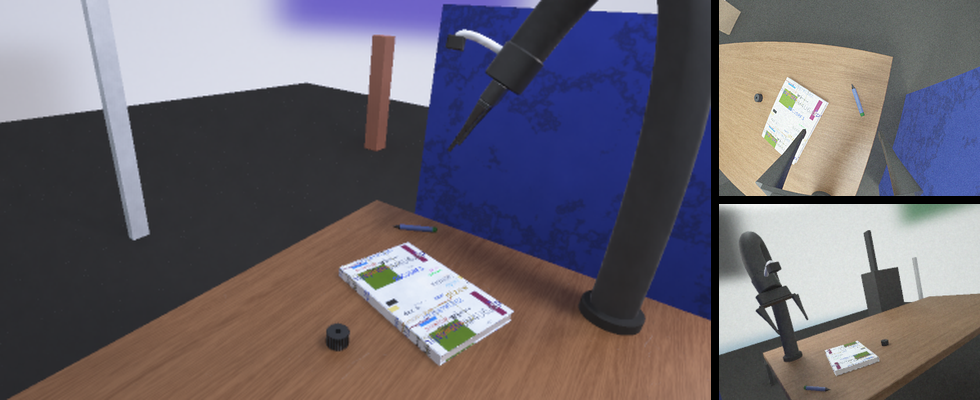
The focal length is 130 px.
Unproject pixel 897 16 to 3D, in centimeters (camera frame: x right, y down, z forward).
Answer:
(47.3, -80.3, 105.2)

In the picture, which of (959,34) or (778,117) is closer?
(778,117)

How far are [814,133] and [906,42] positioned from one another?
1.082m

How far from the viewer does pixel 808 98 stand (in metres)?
0.371

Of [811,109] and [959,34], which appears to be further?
[959,34]

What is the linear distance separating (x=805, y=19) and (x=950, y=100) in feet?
4.818

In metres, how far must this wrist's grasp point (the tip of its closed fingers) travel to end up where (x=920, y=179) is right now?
0.459

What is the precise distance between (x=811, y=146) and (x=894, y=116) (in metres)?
0.788

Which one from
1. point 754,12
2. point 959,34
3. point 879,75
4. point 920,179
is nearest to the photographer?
point 879,75

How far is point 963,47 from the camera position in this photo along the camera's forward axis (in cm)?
92.7

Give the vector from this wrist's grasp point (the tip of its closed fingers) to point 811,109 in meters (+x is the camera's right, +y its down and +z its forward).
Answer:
(-0.102, -0.013, 0.198)

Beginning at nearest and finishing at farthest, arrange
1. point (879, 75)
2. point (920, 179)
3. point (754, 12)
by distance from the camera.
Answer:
point (879, 75), point (920, 179), point (754, 12)

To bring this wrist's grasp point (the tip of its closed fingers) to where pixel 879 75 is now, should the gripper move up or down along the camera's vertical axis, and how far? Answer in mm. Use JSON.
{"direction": "up", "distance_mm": 110}

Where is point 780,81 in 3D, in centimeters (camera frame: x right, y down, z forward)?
(-24.4, -5.7, 41.1)

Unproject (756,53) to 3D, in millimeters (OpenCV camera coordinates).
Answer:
(-403, -190, 444)

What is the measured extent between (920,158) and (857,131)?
1.126 ft

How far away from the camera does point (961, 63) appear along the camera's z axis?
0.926m

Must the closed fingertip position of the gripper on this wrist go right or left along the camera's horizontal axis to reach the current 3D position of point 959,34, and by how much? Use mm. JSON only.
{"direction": "right", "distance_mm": 1201}

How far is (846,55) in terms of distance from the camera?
382 millimetres

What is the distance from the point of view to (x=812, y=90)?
1.279 ft

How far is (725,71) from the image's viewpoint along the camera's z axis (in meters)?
0.481

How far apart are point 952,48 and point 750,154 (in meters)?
1.721

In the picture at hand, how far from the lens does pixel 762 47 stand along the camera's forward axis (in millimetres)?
441

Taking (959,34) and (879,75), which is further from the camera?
(959,34)

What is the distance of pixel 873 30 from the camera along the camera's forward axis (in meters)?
1.075

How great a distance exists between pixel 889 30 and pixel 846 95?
992 mm

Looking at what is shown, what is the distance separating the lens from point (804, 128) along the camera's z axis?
0.366 meters
